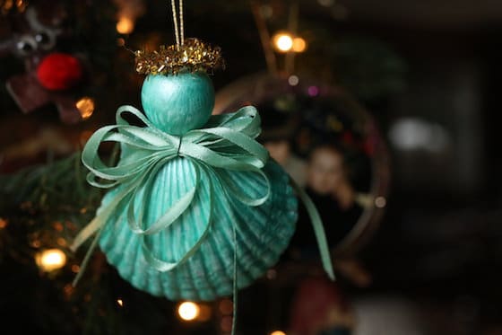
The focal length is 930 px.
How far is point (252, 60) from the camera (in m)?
0.553
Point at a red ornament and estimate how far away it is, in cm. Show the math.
Location: (59, 72)
Opposite edges: (37, 74), (82, 69)
Size in pixels = √((82 − 37)² + (74 − 69)²) = 45 px
True size ≈ 2.0 cm
Depth = focal length × true size / size in pixels = 930 × 2.0 / 45 = 41.3 cm
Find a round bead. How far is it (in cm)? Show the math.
Location: (177, 101)
Opposite edges: (142, 101), (213, 100)
Size in pixels = √((213 − 142)² + (101 − 100)²) = 71 px
True size ≈ 2.4 cm
Depth = focal length × true size / size in pixels = 930 × 2.4 / 71 = 31.4 cm
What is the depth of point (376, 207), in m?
0.486
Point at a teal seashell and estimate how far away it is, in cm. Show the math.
Location: (219, 241)
Opposite edges: (106, 255), (296, 214)
Size in pixels = √((296 − 106)² + (255 − 214)²) = 194 px
True size ≈ 6.9 cm
Depth = focal length × true size / size in pixels = 930 × 6.9 / 194 = 33.1 cm
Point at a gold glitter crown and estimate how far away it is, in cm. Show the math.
Location: (179, 58)
Opposite edges: (135, 63), (220, 55)
Size in pixels = √((220 − 135)² + (63 − 55)²) = 85 px
True size ≈ 2.8 cm
Depth = focal length × true size / size in pixels = 930 × 2.8 / 85 = 30.6 cm
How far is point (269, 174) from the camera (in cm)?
33.9
